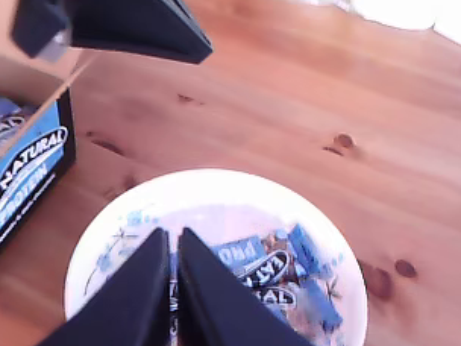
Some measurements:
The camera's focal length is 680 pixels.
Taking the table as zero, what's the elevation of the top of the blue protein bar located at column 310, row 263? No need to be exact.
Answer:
3 centimetres
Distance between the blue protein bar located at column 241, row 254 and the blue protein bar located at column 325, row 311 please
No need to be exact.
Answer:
6 centimetres
